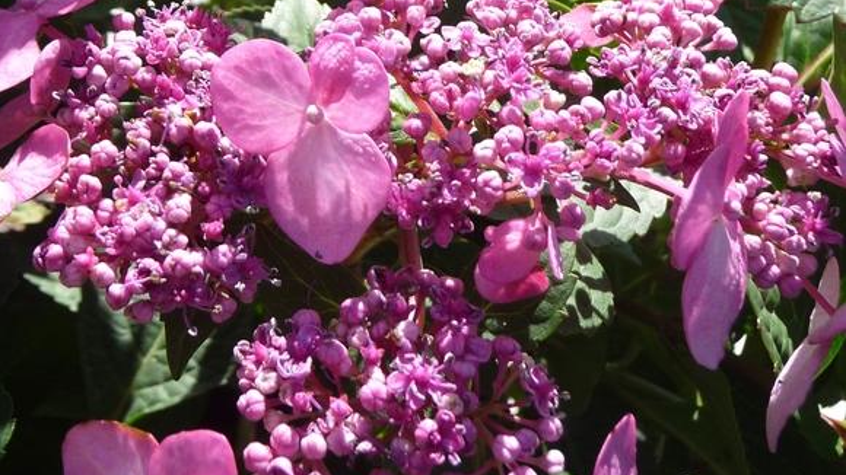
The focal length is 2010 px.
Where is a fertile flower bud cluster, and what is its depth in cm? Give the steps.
Pixel: (396, 420)
Opposite edges: (241, 391), (562, 455)
Size in the image = √((562 − 241)² + (455 − 391)²) = 327 px
True size ≈ 4.7 cm
Depth = focal length × true size / size in the image = 2010 × 4.7 / 327 = 28.9 cm
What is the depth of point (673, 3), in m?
0.32
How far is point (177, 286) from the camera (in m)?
0.29
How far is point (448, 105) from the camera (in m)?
0.30
